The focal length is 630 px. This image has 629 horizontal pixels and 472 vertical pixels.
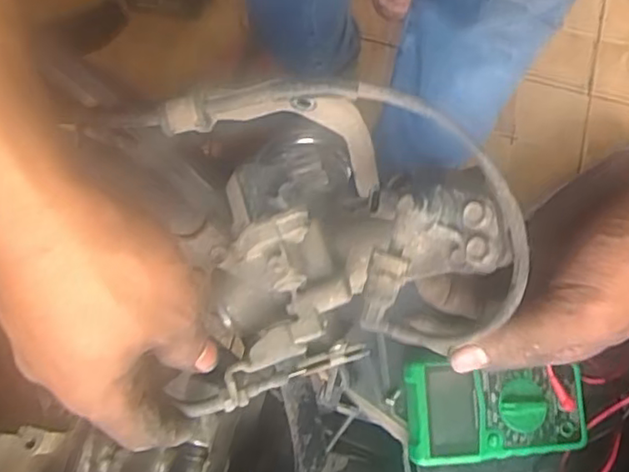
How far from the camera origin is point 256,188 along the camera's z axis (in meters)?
0.287

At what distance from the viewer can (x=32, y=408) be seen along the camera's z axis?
381 millimetres

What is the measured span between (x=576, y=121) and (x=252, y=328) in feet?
2.477

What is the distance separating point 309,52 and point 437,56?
222 millimetres

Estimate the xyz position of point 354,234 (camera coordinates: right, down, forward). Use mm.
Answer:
(19, -1, 305)

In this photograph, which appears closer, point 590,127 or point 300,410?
point 300,410

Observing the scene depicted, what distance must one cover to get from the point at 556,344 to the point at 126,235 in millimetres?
173

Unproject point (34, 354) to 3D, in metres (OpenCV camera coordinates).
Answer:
(-0.102, 0.043, 0.229)

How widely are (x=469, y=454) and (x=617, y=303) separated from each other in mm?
266

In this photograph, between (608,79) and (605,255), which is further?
(608,79)

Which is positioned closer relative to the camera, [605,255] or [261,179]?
[605,255]

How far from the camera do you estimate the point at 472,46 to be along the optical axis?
54.9cm

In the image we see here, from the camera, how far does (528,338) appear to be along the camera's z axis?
0.258 metres

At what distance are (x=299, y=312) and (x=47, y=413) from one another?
7.58 inches

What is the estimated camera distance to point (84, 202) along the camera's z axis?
20.6cm

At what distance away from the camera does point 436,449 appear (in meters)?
0.470

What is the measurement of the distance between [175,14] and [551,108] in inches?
22.18

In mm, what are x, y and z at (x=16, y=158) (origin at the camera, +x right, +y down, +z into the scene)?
(-90, -23, 189)

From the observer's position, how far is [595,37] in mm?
960

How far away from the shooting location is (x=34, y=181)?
19.4 cm

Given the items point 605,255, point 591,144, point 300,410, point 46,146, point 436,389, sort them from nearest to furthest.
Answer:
1. point 46,146
2. point 605,255
3. point 300,410
4. point 436,389
5. point 591,144

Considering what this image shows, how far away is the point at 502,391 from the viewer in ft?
1.590

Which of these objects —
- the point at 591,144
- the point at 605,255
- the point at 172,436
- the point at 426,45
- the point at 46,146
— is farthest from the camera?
the point at 591,144
